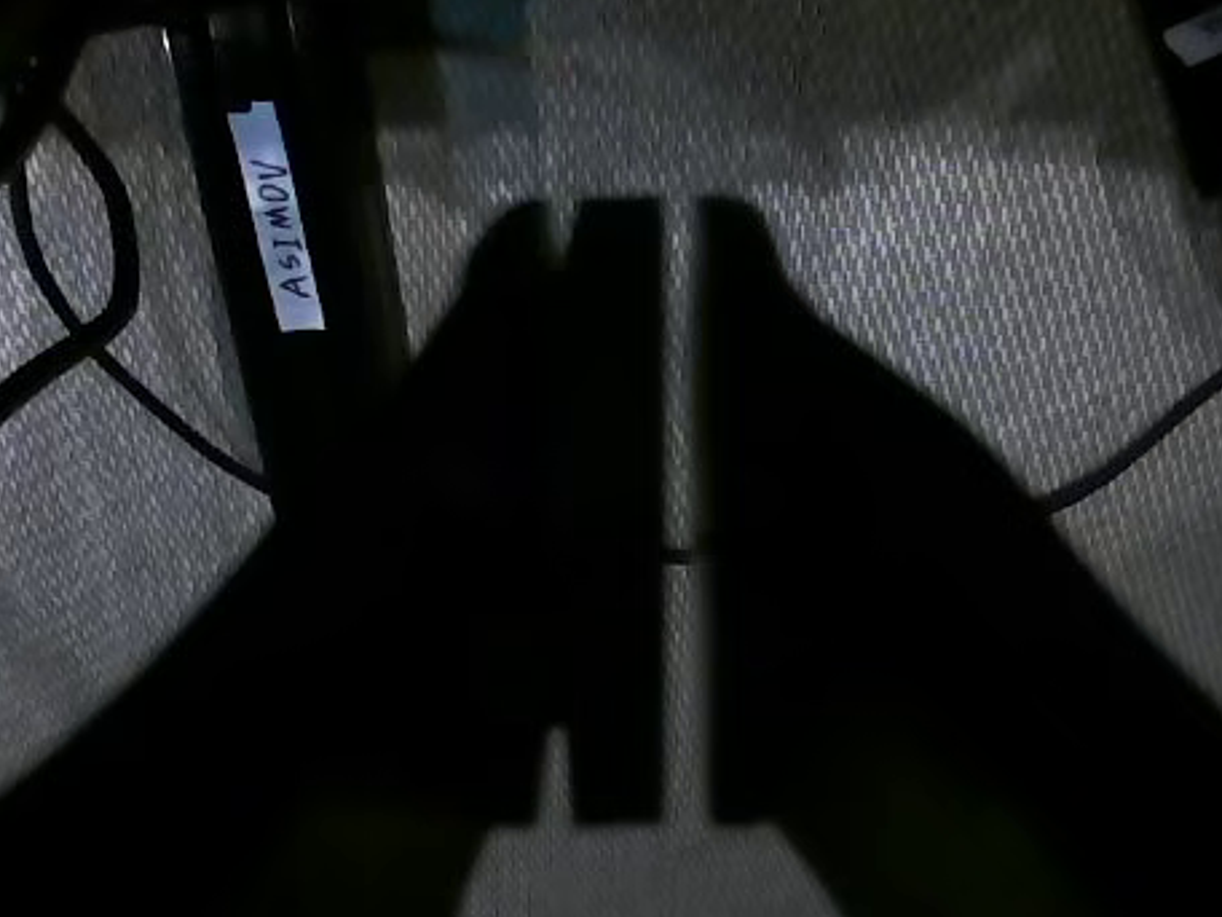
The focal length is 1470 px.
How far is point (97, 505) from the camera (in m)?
0.66
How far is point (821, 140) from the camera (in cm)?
58.9
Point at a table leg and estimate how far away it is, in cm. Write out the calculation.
Position in the image: (280, 221)
Edges: (213, 255), (386, 218)
Size in the image = sqrt((386 - 213)^2 + (255 - 218)^2) = 177 px
Real size ≈ 6.7 cm
Distance = focal length * real size / size in the image = 1470 * 6.7 / 177 = 55.6 cm
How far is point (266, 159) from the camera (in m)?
0.54
